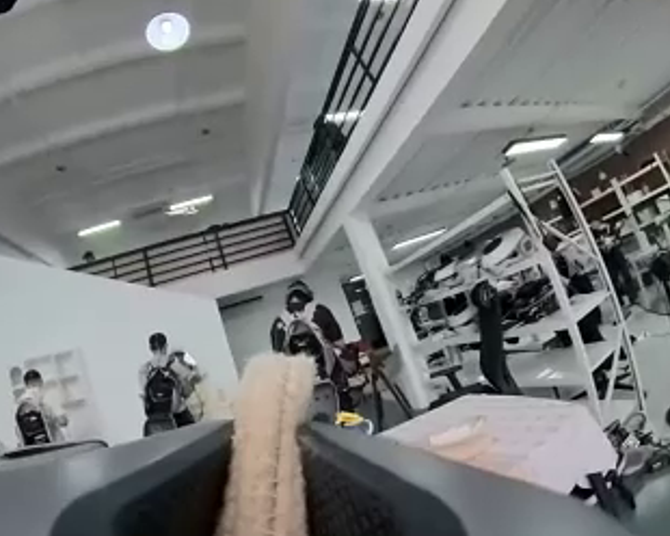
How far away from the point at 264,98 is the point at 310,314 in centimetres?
464.0

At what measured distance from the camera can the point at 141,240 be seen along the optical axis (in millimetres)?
7993

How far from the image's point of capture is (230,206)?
877.2 cm

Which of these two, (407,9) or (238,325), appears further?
(238,325)

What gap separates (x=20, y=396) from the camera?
263.5 centimetres

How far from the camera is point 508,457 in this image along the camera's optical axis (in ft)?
2.533

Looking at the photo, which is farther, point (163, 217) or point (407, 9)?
point (163, 217)

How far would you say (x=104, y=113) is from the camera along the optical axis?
465.2 centimetres

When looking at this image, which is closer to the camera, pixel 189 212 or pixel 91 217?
pixel 91 217

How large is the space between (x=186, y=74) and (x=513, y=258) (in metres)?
5.688

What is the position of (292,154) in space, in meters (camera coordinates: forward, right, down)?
(8.265, -1.047, -2.984)

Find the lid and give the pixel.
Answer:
(258, 526)

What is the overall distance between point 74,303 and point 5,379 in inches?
53.27

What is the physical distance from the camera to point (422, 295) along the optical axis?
3.075 meters

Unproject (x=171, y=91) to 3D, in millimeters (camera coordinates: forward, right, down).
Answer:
(5006, -2862, -3246)

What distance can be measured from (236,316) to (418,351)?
3.433 metres

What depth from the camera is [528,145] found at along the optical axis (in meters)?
3.380

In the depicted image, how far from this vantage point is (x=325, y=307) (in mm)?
2388
